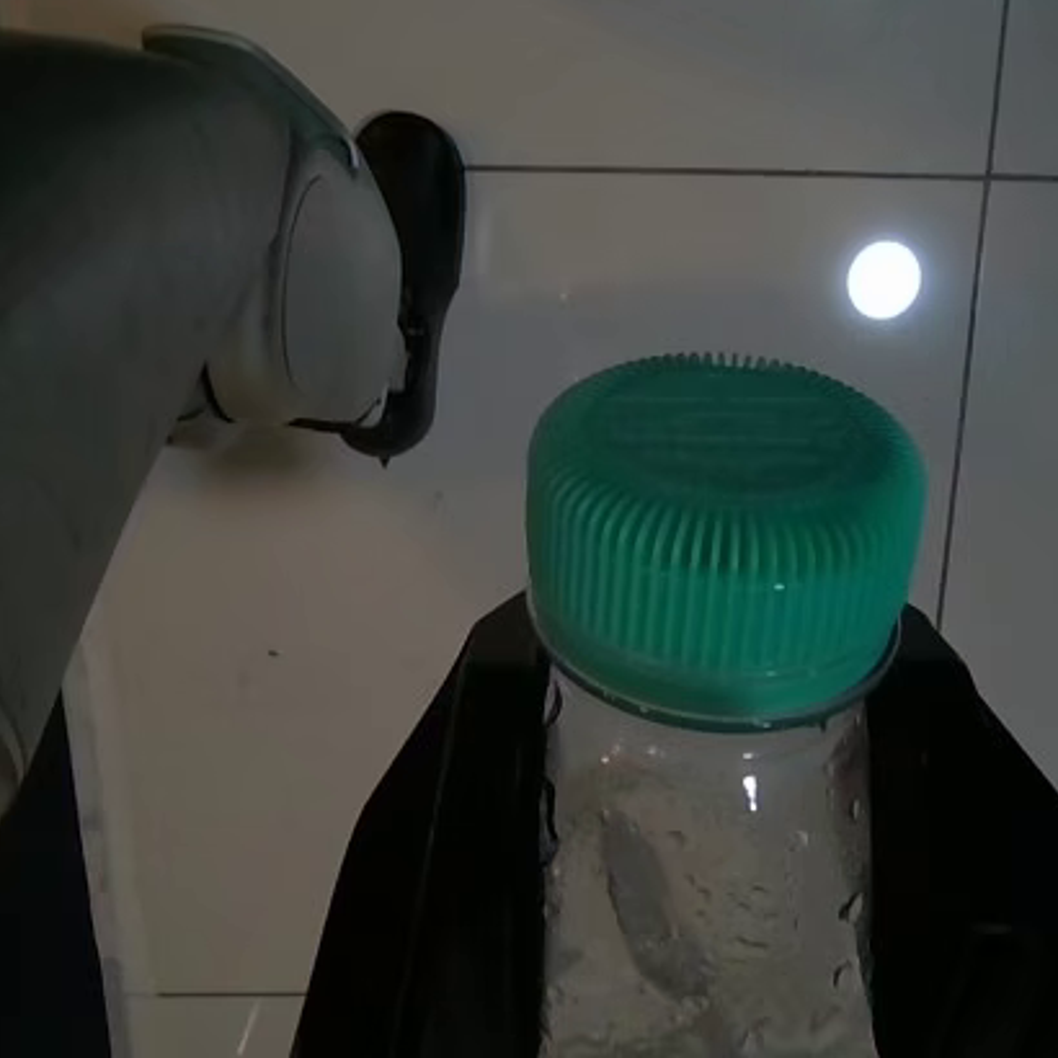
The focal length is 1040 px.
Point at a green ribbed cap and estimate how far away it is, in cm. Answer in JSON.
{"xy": [721, 514], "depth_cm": 6.6}
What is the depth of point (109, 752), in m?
0.67
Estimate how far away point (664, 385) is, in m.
0.08
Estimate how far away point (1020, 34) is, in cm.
59.2
